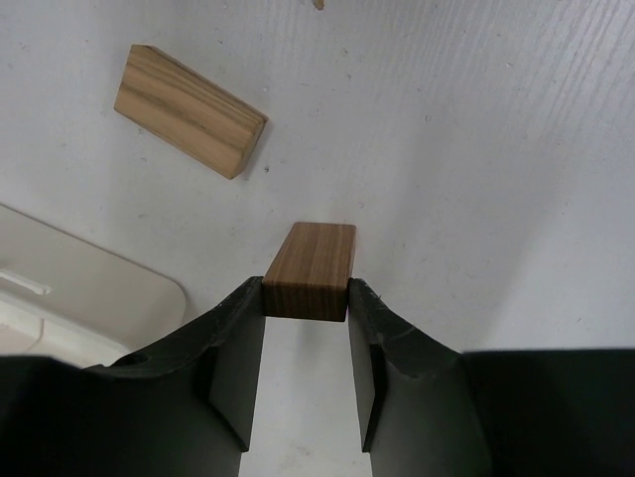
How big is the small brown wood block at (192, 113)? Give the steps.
Physical size ≈ 6.0 cm
Opposite edges: (124, 72), (252, 149)
Apparent size = √((252 − 124)² + (149 − 72)²) = 149 px
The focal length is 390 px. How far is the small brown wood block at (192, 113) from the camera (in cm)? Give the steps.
Distance from the camera = focal length × physical size ÷ apparent size = 390 × 6.0 ÷ 149 = 15.7 cm
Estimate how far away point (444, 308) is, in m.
0.19
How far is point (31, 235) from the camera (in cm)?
19.8
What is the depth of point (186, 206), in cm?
19.4
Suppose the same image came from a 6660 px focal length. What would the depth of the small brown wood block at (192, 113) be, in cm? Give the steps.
Distance from the camera = focal length × physical size ÷ apparent size = 6660 × 6.0 ÷ 149 = 268.2 cm
